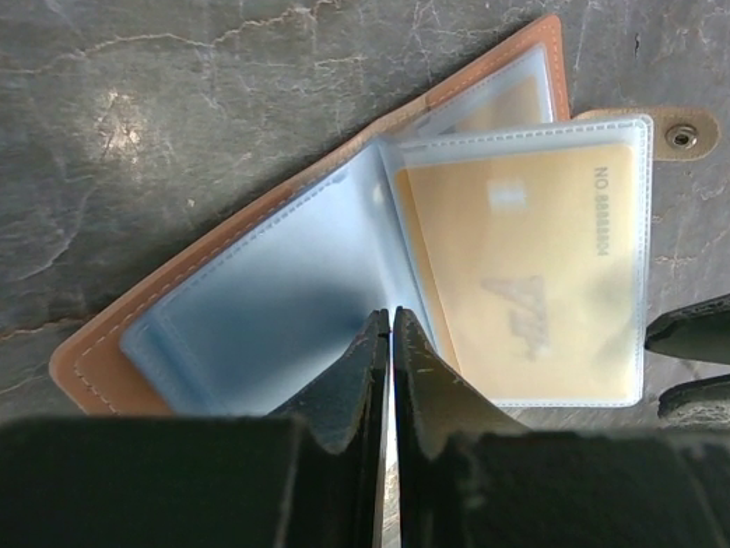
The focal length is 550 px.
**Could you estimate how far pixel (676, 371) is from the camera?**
Depth: 37 centimeters.

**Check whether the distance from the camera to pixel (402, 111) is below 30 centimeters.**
yes

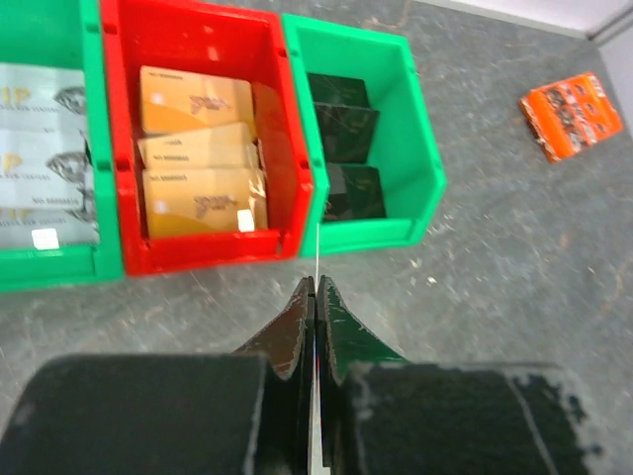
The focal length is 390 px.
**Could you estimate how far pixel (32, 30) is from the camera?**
Depth: 25 centimeters.

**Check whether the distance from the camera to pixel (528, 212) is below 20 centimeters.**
no

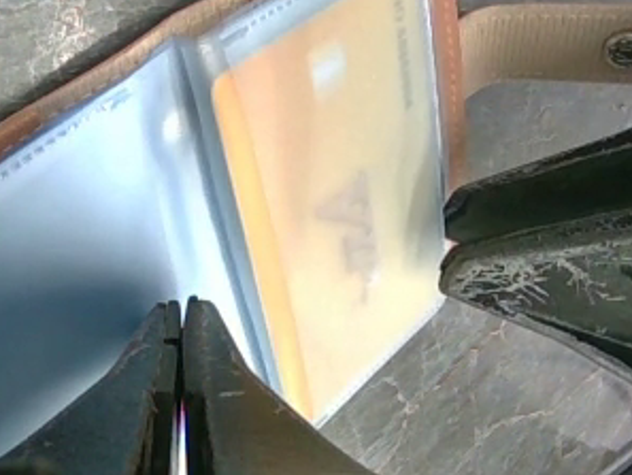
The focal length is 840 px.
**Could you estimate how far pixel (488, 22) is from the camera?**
Depth: 20 centimeters.

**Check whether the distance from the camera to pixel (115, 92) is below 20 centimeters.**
yes

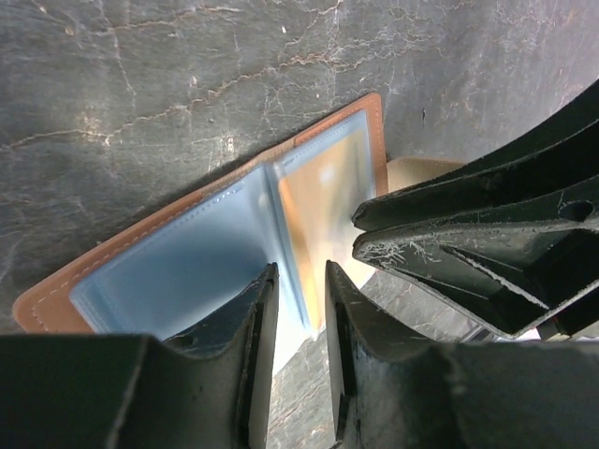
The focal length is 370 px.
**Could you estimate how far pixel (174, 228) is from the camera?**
Depth: 12 centimeters.

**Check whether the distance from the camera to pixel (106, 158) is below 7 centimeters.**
no

